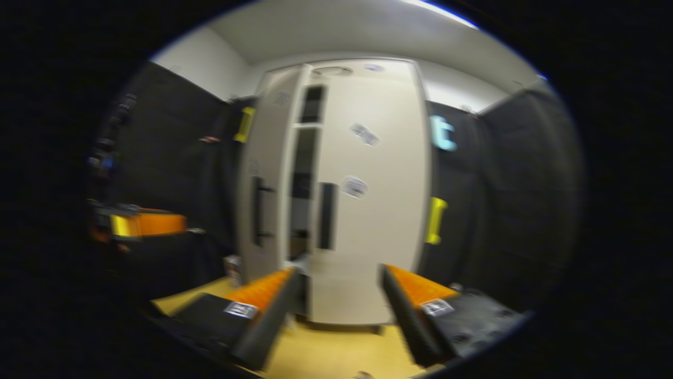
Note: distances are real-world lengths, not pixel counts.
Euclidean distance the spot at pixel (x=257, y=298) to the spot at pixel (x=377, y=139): 0.378 m
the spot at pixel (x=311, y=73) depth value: 0.455 m
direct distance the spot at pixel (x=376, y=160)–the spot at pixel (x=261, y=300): 0.346 m
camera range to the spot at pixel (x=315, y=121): 0.745 m
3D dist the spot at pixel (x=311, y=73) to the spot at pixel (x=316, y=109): 0.203 m
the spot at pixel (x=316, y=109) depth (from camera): 0.638 m
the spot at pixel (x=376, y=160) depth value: 0.353 m
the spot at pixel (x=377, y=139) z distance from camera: 0.354 m
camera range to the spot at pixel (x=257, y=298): 0.081 m
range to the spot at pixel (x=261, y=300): 0.079 m
